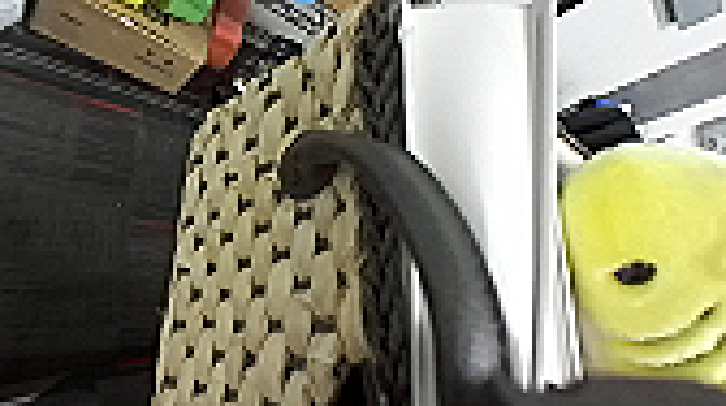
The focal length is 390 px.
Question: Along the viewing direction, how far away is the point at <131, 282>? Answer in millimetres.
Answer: 853 mm.

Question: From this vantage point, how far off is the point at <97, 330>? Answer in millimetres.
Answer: 780 mm.

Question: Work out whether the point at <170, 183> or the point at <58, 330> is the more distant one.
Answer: The point at <170, 183>.

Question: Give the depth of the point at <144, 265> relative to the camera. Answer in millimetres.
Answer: 883 mm.

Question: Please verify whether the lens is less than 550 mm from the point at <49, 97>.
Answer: No.

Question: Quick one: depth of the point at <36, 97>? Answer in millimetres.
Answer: 824 mm.

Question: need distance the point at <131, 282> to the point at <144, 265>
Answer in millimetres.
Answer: 47 mm.

